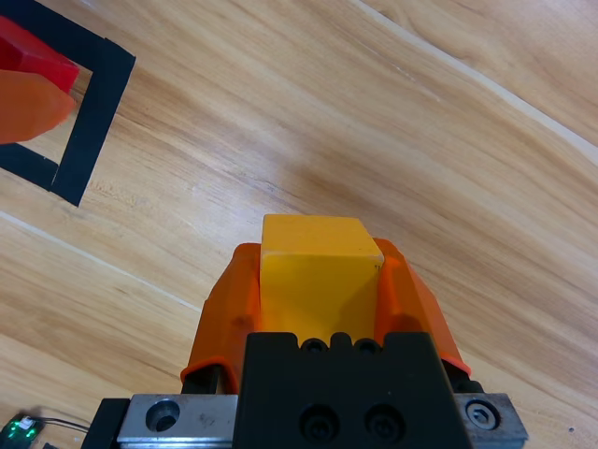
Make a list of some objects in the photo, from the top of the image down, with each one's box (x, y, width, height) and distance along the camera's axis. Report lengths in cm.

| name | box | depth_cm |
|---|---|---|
| black tape square | [0, 0, 135, 206] | 21.3 |
| red block | [0, 16, 79, 78] | 15.5 |

